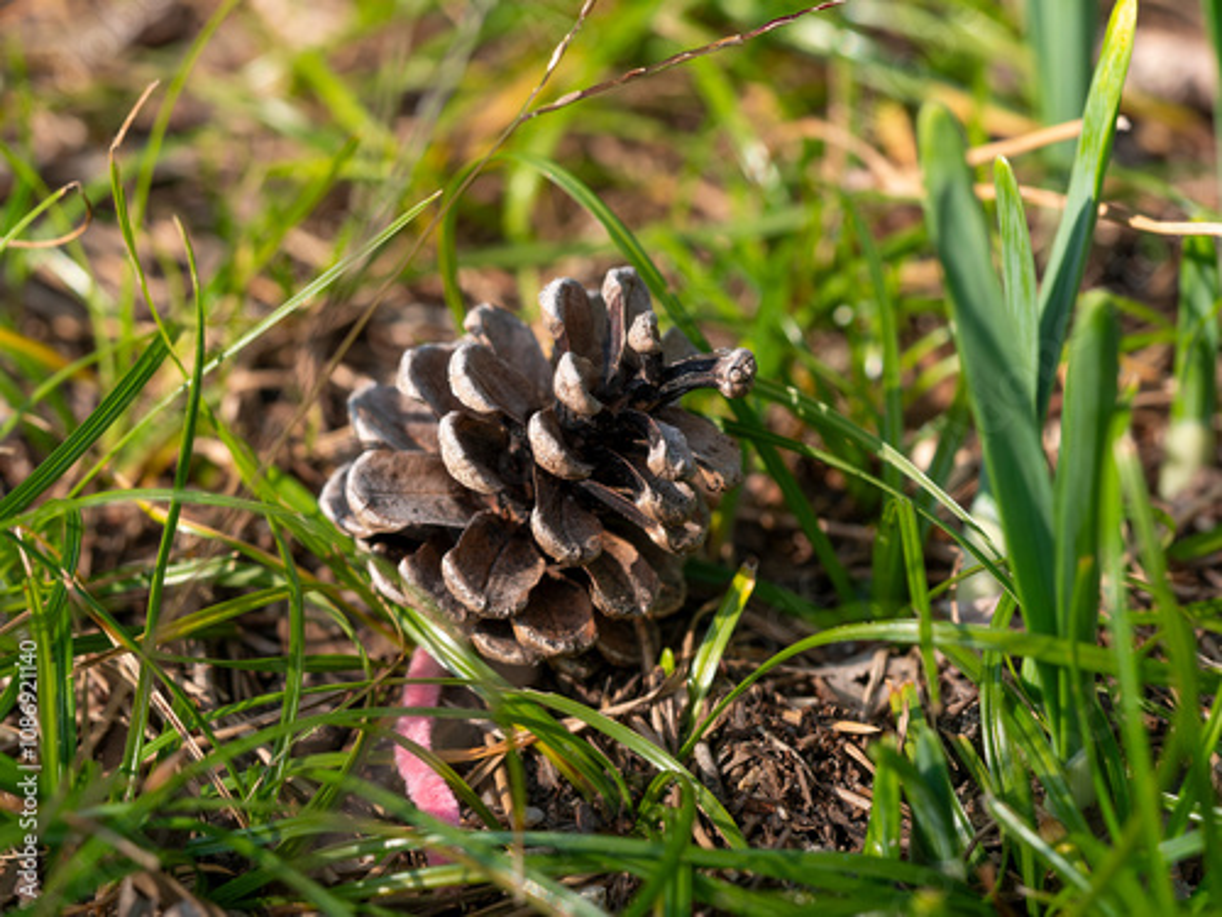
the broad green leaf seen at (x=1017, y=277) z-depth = 17.4 centimetres
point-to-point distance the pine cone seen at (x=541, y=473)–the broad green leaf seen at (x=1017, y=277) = 6.9 centimetres
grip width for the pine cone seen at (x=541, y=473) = 5.3 centimetres
